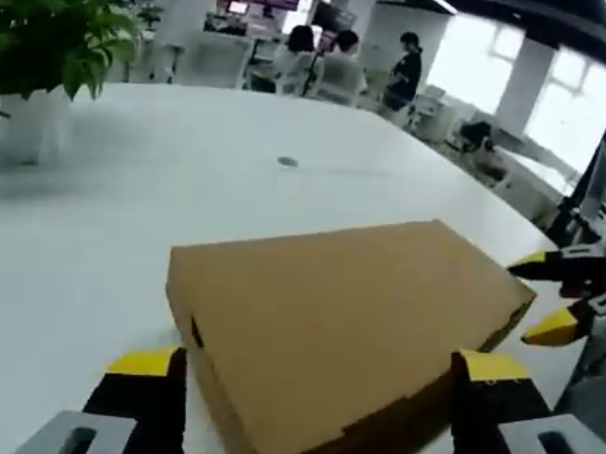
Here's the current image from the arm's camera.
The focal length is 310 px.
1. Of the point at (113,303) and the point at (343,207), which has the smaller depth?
the point at (113,303)
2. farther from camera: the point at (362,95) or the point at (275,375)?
the point at (362,95)
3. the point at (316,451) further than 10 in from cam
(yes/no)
no
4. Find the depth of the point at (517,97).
approximately 158.7 in
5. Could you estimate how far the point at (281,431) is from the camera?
approximately 4.6 in
